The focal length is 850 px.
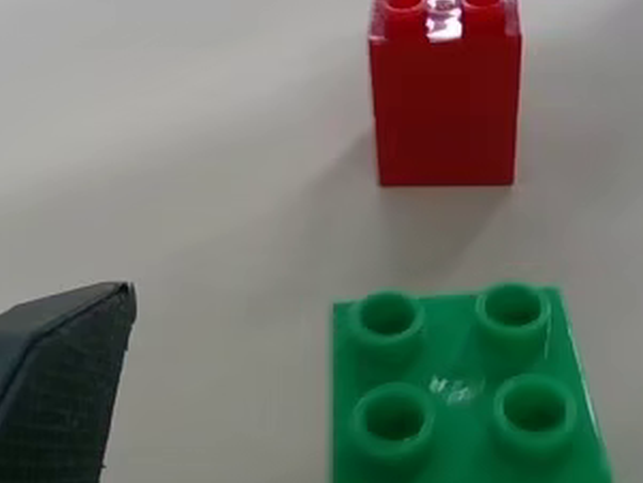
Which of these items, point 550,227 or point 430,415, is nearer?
point 430,415

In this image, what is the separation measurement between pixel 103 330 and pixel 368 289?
7.9 centimetres

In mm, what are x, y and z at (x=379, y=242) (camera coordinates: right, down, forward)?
(12, 0, 175)

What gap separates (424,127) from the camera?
0.589 ft

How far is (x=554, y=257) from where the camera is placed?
0.164 metres

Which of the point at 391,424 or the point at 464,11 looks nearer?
the point at 391,424

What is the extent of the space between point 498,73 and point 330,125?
52mm

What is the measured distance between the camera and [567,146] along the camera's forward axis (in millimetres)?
190

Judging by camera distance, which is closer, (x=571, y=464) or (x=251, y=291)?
(x=571, y=464)

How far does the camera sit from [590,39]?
0.223 metres

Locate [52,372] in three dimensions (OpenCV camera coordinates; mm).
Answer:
(-24, 12, 78)

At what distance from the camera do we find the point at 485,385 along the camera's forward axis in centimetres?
10.1

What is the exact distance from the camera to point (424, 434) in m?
0.092

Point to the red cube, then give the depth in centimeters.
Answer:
(447, 73), 17.1 centimeters

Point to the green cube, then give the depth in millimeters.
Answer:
[468,456], 94 millimeters

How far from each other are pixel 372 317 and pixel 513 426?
2.3cm

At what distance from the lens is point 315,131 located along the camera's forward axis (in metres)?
0.208

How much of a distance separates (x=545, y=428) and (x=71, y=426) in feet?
0.171

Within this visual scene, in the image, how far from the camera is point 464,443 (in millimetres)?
95
